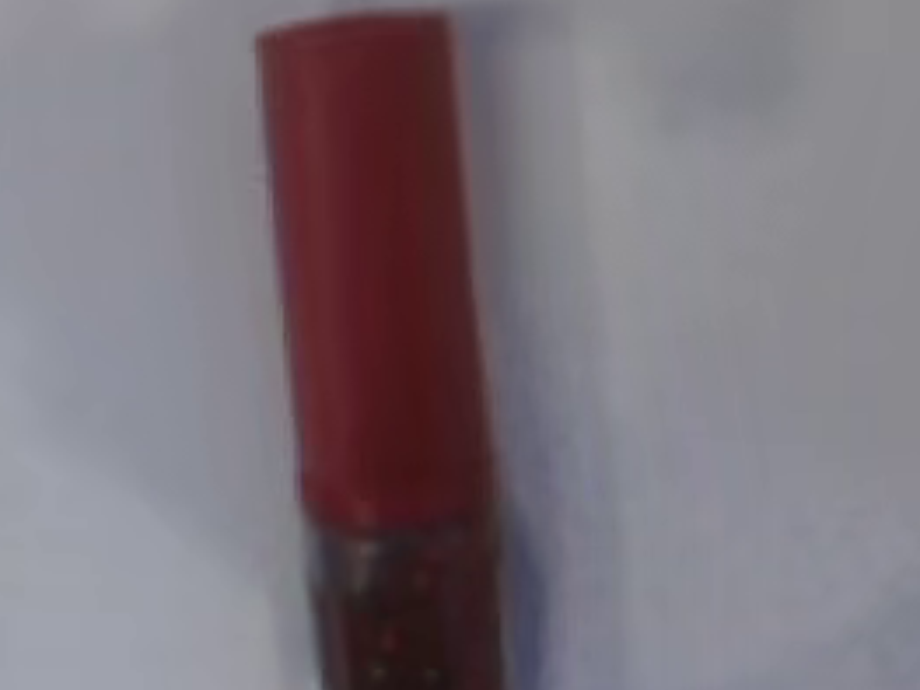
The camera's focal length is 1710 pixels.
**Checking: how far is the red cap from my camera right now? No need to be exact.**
about 109 millimeters

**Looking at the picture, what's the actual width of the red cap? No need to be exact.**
about 12 millimeters

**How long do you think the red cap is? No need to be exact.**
about 32 millimeters

